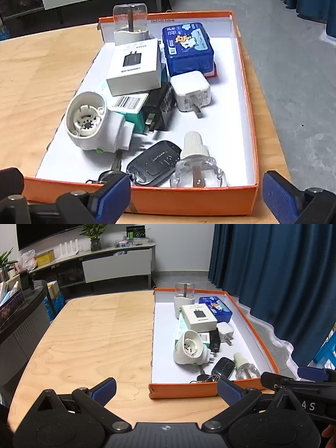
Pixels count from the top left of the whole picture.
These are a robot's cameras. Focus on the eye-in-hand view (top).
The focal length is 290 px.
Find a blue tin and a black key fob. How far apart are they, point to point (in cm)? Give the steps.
Blue tin: at (189, 50), depth ~ 34.6 cm
Black key fob: at (154, 162), depth ~ 25.8 cm
Offset in the image plane ~ 12.3 cm
Depth offset = 34.6 - 25.8 = 8.8 cm
Total distance = sqrt(offset in the image plane**2 + depth offset**2) = sqrt(12.3**2 + 8.8**2) = 15.1 cm
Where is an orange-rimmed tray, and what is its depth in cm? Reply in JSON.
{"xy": [195, 201], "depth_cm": 22.0}
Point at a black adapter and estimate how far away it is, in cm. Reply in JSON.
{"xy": [162, 110], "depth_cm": 31.1}
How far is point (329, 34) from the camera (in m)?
1.235
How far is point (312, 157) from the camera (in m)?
0.743
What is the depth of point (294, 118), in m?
0.860
